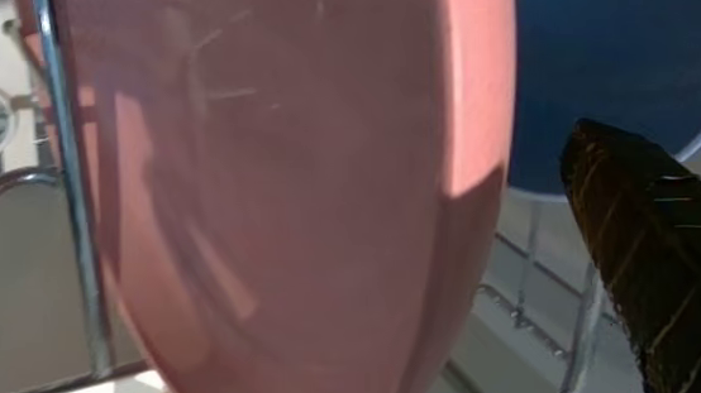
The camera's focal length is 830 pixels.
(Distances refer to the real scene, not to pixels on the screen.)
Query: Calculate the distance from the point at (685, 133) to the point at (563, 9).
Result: 4.4 cm.
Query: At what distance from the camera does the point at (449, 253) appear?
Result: 10.8 cm.
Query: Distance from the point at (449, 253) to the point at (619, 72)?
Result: 11.9 cm.
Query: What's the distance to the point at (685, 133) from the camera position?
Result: 19.6 cm.
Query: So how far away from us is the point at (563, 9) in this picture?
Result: 21.7 cm.
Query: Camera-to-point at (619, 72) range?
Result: 21.0 cm.
